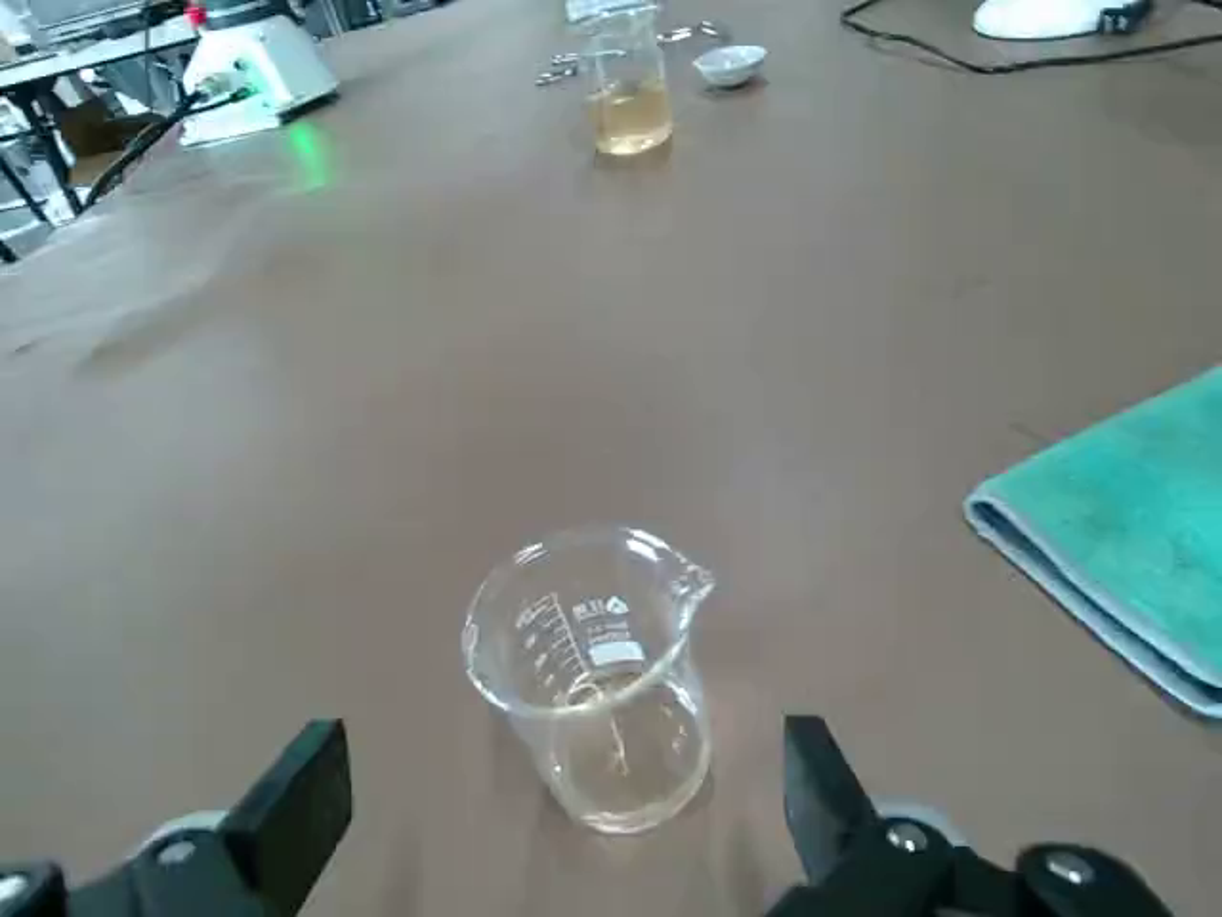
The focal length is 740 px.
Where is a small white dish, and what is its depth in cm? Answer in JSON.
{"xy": [732, 65], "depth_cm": 70.0}
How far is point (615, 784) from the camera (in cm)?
22.0
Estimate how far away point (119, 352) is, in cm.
54.4
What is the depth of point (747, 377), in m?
0.368
